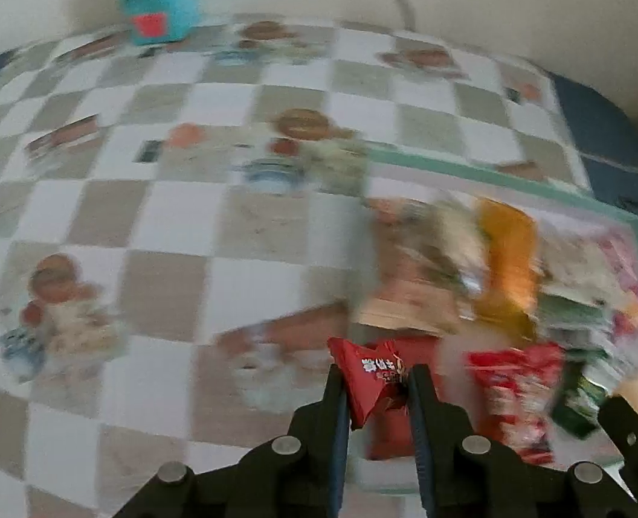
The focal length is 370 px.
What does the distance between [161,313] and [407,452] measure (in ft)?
0.584

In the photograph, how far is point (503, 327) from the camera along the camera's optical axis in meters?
0.222

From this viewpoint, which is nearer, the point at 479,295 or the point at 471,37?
the point at 479,295

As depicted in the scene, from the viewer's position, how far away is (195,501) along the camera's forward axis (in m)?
0.062

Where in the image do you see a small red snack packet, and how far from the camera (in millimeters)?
[373,376], 113 millimeters

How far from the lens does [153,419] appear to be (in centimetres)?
20.1

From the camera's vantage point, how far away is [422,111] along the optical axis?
0.335m

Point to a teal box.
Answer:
[159, 4]

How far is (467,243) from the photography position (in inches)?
8.14

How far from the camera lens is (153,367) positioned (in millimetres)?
215

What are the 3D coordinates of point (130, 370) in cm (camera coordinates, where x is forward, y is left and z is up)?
(21.3, 12.6, -6.9)

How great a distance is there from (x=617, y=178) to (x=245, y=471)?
0.482 m

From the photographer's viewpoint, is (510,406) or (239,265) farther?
(239,265)

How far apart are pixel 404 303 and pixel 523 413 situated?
9.7 centimetres

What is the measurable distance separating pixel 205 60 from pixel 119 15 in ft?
0.670

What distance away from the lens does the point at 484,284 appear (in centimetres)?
20.6

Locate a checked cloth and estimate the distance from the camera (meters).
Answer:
[165, 252], 0.250 meters

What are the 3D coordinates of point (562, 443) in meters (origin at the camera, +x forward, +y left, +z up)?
(0.202, -0.173, -0.135)

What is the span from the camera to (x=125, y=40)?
0.370 meters

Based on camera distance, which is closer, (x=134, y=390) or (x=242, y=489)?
(x=242, y=489)
